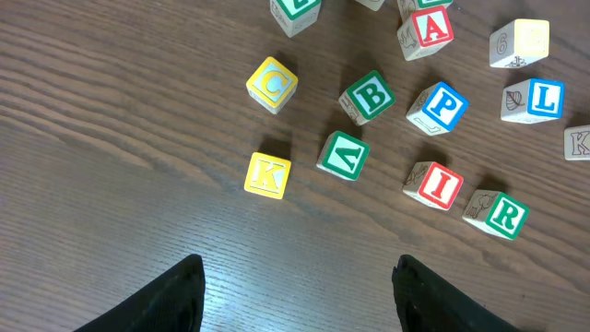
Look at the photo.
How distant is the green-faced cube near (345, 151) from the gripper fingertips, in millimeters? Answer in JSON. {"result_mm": 147}
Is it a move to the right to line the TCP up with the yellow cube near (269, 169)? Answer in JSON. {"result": false}
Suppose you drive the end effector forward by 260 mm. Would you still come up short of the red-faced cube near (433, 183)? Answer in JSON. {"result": false}
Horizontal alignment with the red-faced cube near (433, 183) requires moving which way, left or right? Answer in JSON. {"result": "right"}
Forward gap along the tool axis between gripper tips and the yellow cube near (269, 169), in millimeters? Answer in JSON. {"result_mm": 131}
